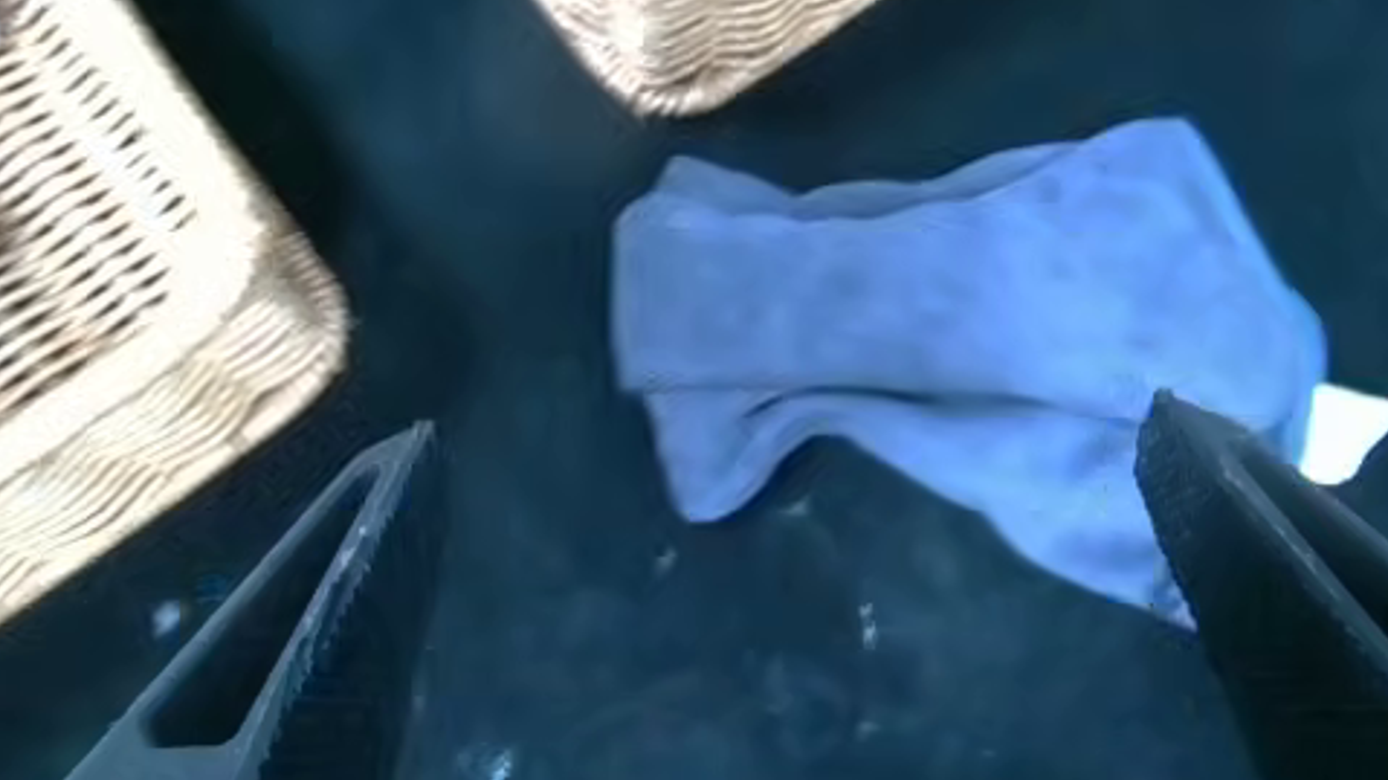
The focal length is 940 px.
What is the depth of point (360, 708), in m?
0.09
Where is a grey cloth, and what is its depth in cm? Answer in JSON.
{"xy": [957, 317], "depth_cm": 21.9}
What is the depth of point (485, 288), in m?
0.25
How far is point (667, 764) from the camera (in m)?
0.24
